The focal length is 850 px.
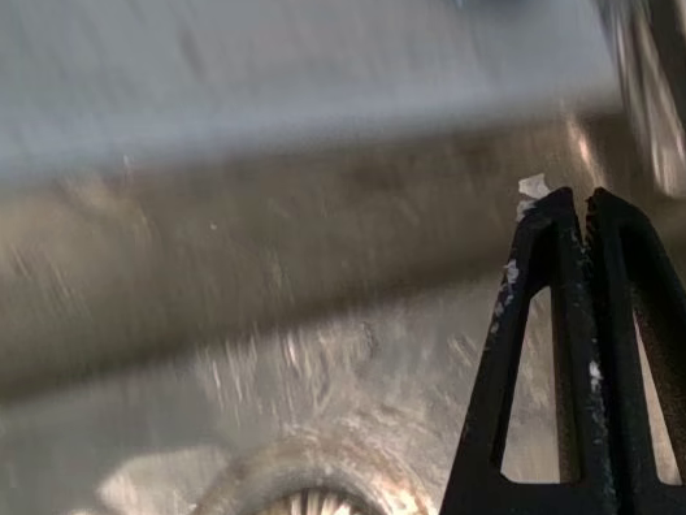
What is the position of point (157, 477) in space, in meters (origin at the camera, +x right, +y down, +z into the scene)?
(-0.076, 0.093, 0.380)

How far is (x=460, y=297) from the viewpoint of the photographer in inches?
18.26

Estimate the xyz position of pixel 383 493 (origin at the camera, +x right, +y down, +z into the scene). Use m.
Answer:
(0.021, 0.115, 0.418)

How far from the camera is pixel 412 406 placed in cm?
43.8

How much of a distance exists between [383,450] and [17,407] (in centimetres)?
16.3

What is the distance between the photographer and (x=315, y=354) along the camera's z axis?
0.426 m

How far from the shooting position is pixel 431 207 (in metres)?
0.362

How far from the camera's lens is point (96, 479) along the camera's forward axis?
0.371m

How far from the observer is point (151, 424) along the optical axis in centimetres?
38.4

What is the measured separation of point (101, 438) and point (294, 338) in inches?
3.75

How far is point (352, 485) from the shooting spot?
0.414 m

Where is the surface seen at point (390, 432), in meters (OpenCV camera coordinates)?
(0.025, 0.088, 0.430)

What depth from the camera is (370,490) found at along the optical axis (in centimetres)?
41.6

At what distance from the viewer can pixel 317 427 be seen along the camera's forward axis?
1.363 ft
